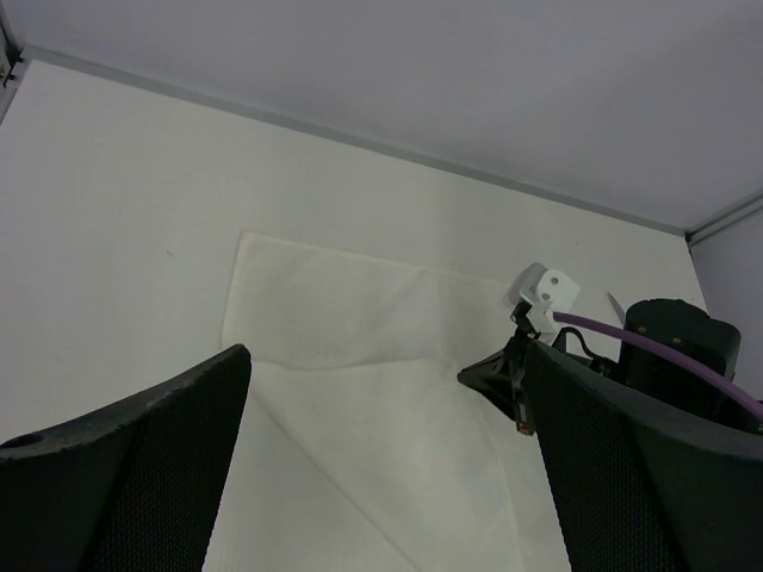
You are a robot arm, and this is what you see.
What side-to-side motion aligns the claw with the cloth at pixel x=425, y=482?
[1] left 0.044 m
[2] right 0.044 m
[2] right 0.044 m
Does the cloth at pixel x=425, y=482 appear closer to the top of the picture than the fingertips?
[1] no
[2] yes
[1] no
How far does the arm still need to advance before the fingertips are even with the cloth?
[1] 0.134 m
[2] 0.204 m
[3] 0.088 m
[3] 0.088 m
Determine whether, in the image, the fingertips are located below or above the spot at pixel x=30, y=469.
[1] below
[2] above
[2] above
